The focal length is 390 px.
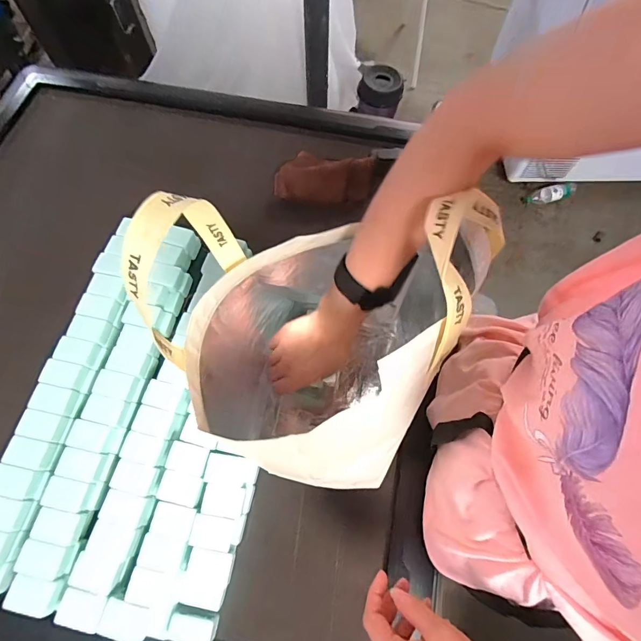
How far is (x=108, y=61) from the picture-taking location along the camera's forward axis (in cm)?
160.3

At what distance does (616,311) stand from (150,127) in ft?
2.860

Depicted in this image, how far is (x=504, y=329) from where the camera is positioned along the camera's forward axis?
1.451 feet

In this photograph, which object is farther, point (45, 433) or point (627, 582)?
point (45, 433)

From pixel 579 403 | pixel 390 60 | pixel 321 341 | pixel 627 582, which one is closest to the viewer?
pixel 627 582

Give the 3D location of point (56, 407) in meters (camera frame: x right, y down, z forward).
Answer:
(-0.358, 0.118, 0.532)

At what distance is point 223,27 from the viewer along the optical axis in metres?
1.274

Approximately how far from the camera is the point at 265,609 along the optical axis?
0.473m

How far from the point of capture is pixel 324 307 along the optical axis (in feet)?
1.397

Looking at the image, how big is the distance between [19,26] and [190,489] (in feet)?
8.256

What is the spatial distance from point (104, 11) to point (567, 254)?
1.931 metres

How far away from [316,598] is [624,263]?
1.625 ft

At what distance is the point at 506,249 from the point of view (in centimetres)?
153.4

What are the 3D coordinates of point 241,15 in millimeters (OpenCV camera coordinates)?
(-254, -981, 1261)

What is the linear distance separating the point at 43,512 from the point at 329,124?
2.603 ft

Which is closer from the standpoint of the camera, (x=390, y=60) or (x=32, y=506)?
(x=32, y=506)

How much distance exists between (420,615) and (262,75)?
162.7cm

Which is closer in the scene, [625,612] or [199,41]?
[625,612]

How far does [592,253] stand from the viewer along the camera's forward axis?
1486mm

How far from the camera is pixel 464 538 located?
0.399 metres

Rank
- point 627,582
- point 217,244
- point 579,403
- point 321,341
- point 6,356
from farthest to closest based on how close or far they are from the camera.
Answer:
point 6,356
point 321,341
point 217,244
point 579,403
point 627,582

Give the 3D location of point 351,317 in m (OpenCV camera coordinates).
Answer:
(0.033, -0.004, 0.412)

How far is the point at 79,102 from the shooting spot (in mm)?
805
